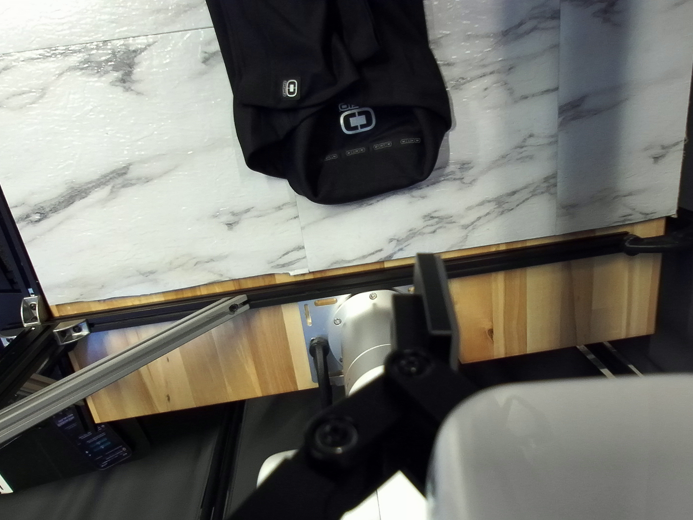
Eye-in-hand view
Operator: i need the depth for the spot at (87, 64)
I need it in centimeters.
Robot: 51.9
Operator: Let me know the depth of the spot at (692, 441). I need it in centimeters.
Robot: 6.5
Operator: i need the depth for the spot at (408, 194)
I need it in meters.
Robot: 0.584
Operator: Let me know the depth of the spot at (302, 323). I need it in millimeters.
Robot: 644
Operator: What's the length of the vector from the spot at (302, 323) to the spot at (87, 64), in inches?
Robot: 14.3
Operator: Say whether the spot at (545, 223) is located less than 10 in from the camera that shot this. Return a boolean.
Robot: false
